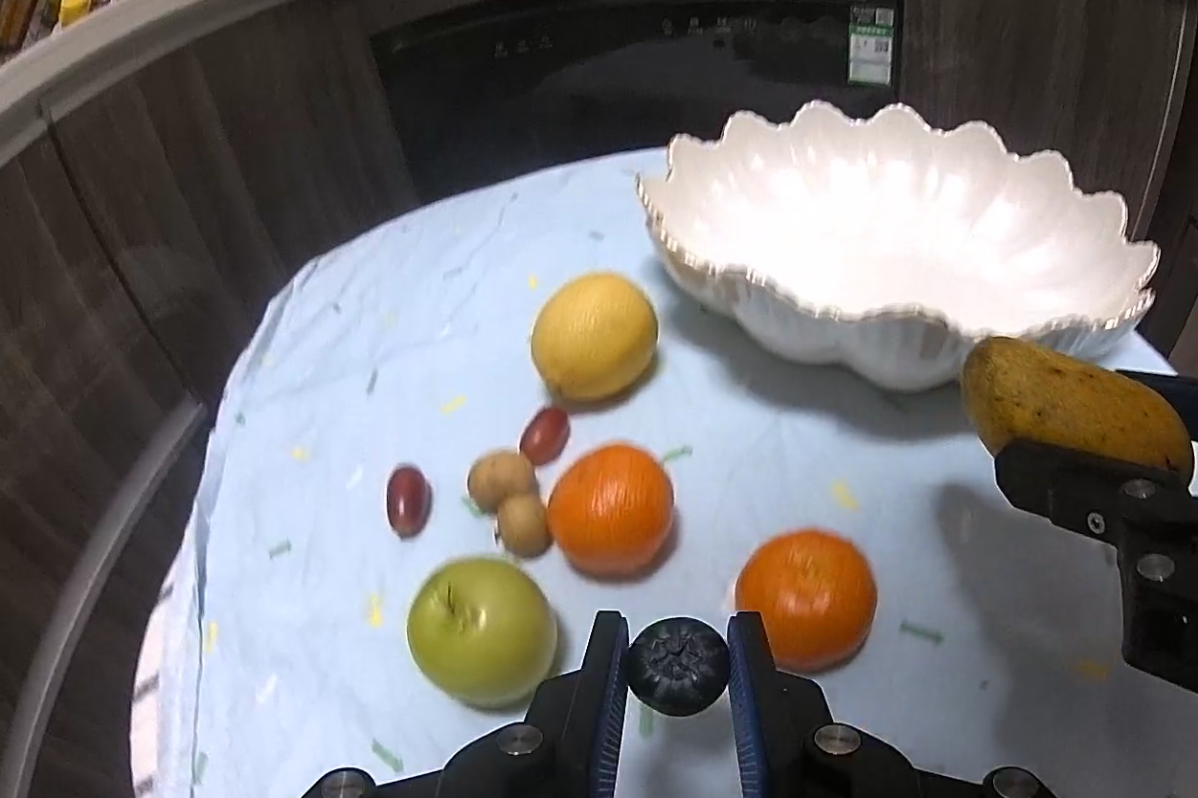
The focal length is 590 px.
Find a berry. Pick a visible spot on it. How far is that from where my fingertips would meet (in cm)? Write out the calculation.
Where the fingertips would meet: pixel (675, 632), depth ≈ 13.1 cm
Berry: pixel (680, 665), depth ≈ 11.2 cm
Ahead = object depth − fingertip depth = 11.2 − 13.1 = -1.9 cm
Right of the fingertips ≈ 0.1 cm
Down from the fingertips ≈ 0.2 cm
Total distance = √(ahead² + right² + down²) = √((-1.9)² + 0.1² + 0.2²) = 1.9 cm
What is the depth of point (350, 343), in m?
0.33
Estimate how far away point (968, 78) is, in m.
0.43
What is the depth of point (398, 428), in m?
0.27
